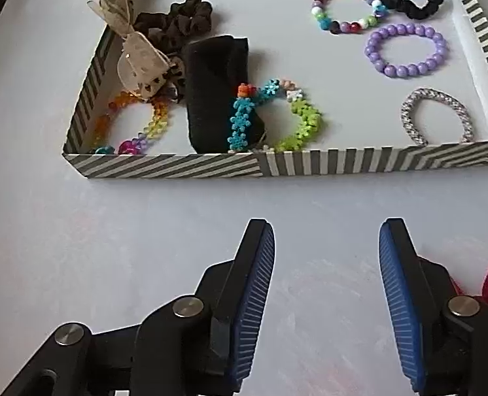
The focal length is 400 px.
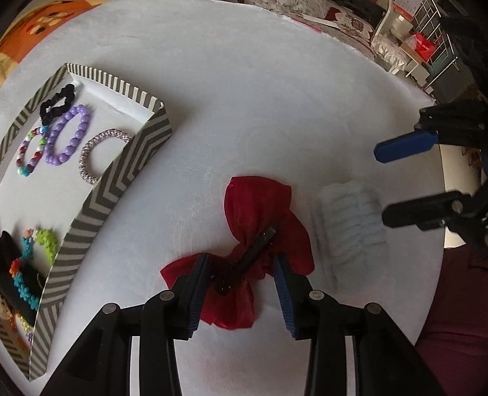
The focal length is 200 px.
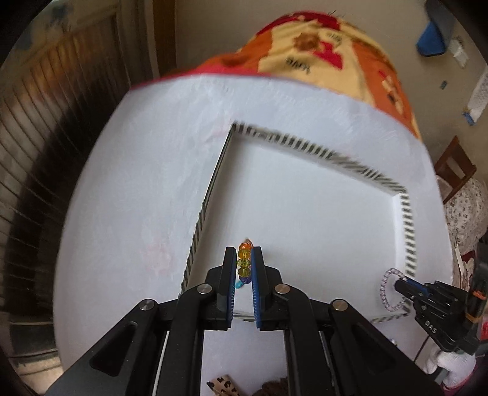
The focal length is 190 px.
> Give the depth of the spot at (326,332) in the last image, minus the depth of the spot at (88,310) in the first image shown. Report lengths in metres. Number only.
-0.202
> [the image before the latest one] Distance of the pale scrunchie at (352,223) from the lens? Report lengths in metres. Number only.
0.114
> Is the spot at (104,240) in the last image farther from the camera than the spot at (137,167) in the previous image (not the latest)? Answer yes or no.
Yes.
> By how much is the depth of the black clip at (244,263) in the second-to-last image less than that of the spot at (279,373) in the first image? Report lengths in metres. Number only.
0.113
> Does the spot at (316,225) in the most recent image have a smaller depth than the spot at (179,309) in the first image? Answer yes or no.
No.
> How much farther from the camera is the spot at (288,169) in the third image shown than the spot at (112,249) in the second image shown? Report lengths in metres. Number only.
0.141
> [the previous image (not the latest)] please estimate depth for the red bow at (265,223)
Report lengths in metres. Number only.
0.126
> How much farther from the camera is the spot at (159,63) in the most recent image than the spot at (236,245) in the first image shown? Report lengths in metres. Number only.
0.168
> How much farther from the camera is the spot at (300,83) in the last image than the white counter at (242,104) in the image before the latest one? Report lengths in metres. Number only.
0.104
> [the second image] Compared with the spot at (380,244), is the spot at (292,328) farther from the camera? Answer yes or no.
No.
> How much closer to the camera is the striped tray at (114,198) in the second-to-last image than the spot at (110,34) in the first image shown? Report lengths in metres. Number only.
0.205
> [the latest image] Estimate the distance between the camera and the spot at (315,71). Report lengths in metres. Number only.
0.285
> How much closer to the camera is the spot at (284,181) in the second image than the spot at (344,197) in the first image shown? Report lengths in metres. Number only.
0.109
